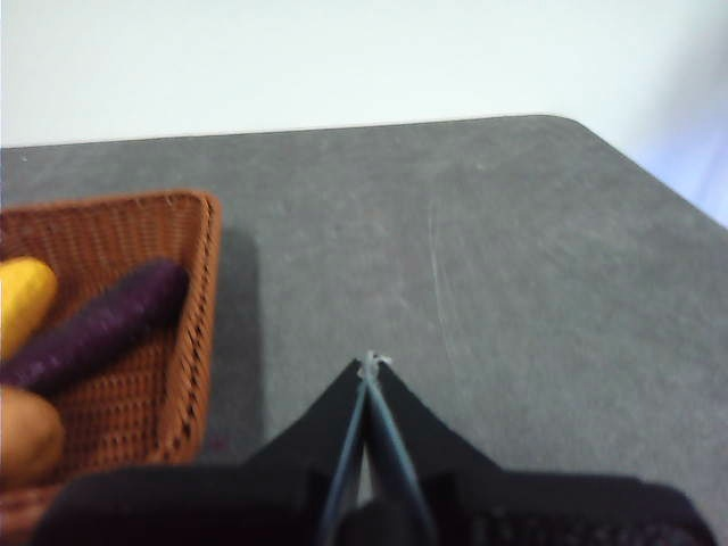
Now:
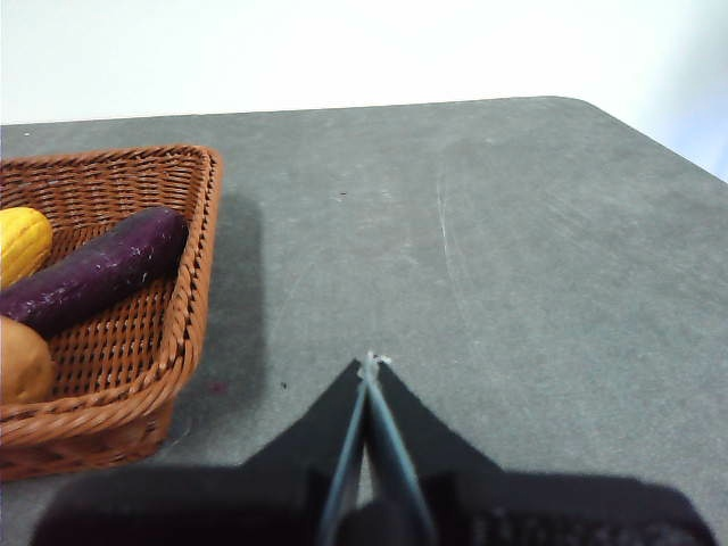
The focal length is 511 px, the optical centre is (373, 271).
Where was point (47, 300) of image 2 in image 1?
[55, 362]
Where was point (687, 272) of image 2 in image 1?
[666, 314]
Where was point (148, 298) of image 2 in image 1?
[151, 349]
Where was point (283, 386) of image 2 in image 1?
hidden
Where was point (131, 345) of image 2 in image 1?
[136, 400]
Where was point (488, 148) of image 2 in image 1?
[479, 175]
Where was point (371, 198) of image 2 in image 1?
[364, 232]
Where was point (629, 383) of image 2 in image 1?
[606, 435]
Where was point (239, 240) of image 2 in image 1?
[237, 280]
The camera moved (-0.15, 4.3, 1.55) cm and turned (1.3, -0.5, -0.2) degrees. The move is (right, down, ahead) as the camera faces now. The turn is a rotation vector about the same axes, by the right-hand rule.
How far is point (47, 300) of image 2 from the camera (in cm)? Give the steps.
Match in image 1: (55, 362)
Lens distortion: small
Without the rotation = (55, 362) rotated by (-1.3, 0.5, 0.2) degrees = (59, 372)
Shift in y = 372 - 300 = 72 px
Pixels from centre = 372 - 271 = 101 px
Depth = (focal length * move down - pixels from centre * move ahead) / shift = (511 * 4.3 - 101 * 1.55) / 72 = (2197.3 - 156.55) / 72 = 2040.75 / 72 = 28.3 cm
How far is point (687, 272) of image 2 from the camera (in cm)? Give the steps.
Match in image 1: (666, 314)
Lens distortion: small
Without the rotation = (666, 314) rotated by (-1.3, 0.5, 0.2) degrees = (672, 327)
Shift in y = 327 - 272 = 55 px
Pixels from centre = 327 - 271 = 56 px
Depth = (focal length * move down - pixels from centre * move ahead) / shift = (511 * 4.3 - 56 * 1.55) / 55 = (2197.3 - 86.8) / 55 = 2110.5 / 55 = 38.4 cm
